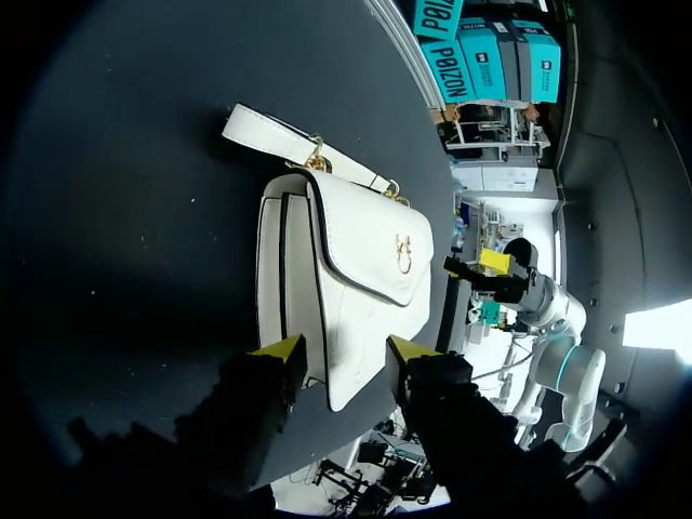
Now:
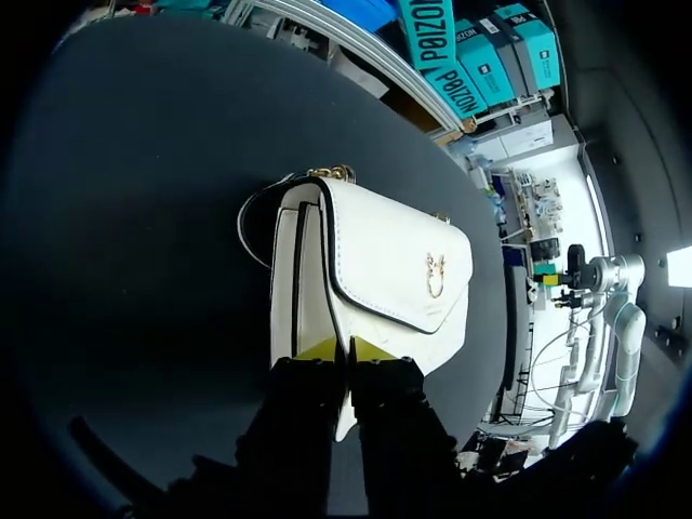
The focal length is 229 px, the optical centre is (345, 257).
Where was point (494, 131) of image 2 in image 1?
[478, 160]
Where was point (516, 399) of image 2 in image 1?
hidden
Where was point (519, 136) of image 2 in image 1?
[501, 173]
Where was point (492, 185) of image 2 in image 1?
[459, 210]
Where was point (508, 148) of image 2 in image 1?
[486, 181]
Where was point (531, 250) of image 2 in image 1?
hidden
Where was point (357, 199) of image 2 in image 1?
moved
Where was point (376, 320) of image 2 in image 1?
moved
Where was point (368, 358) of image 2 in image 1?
moved
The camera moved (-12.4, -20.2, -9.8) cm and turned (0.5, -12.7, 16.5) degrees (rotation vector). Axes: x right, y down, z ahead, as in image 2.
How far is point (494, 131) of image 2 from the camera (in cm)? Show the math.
Same point in image 1: (478, 160)
Lens distortion: too large to triangulate
Depth by eye ≈ 279.6 cm
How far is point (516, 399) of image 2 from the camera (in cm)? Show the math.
Same point in image 1: hidden, so can't triangulate
Depth by eye ≈ 309.5 cm
